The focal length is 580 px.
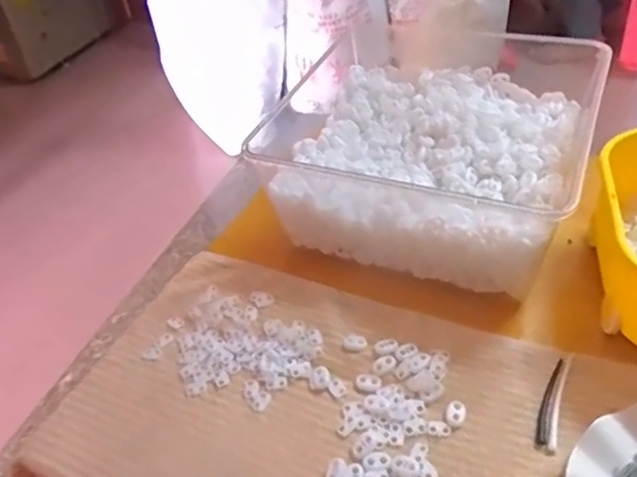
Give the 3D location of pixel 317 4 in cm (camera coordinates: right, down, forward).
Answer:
(-0.3, -62.5, 153.8)

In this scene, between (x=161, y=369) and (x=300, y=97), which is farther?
(x=300, y=97)

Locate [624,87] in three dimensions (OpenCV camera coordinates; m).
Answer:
(0.960, -0.474, 1.803)

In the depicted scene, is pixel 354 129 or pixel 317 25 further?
pixel 317 25

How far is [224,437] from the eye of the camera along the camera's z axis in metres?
0.486

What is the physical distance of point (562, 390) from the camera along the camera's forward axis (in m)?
0.478

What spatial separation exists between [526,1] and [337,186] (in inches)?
77.40

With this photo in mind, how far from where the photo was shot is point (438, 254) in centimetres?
53.7

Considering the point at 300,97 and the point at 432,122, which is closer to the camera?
the point at 432,122

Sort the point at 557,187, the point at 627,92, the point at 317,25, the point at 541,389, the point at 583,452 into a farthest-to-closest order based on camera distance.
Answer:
the point at 627,92
the point at 317,25
the point at 557,187
the point at 541,389
the point at 583,452

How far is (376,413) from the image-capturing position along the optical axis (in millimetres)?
476

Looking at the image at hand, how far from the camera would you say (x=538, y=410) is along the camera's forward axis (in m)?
0.471

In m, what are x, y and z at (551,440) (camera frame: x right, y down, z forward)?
(0.182, 0.157, 0.448)

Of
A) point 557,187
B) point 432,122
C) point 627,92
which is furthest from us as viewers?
point 627,92

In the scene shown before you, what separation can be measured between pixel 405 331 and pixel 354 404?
91 mm

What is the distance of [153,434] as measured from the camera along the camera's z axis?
49.4 cm

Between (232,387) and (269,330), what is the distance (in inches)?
2.63

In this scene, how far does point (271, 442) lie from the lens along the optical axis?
0.477m

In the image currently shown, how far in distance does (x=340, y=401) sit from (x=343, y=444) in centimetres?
3.8

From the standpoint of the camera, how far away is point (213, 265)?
631 millimetres

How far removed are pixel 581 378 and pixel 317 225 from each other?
27.4 cm

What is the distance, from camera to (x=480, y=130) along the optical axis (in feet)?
1.995

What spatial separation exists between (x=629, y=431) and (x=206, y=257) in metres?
0.430
